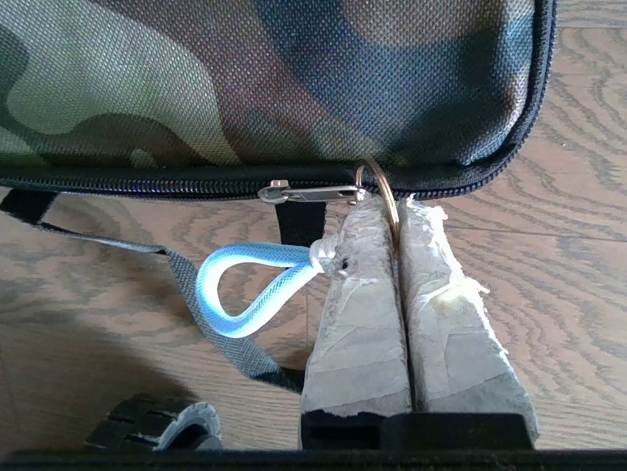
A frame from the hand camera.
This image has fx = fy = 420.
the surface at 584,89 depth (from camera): 25.9 centimeters
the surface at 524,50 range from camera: 11.4 centimeters
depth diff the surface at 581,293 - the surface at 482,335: 20.7 centimeters
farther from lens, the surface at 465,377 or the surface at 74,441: The surface at 74,441
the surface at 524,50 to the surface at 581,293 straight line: 23.9 centimeters
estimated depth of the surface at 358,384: 7.9 centimeters
